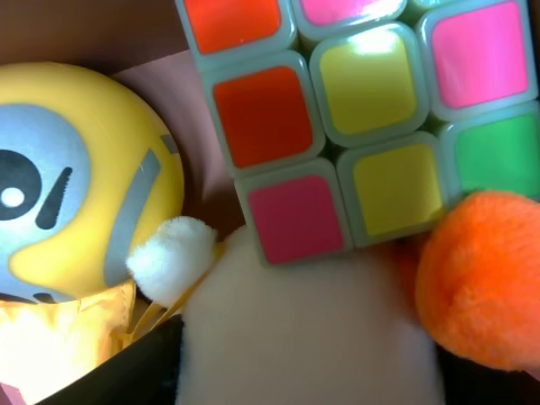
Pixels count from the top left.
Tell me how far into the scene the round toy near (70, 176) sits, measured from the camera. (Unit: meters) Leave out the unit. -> 0.077
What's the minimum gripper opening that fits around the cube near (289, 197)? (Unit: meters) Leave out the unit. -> 0.018
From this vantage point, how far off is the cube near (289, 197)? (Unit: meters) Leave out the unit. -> 0.065
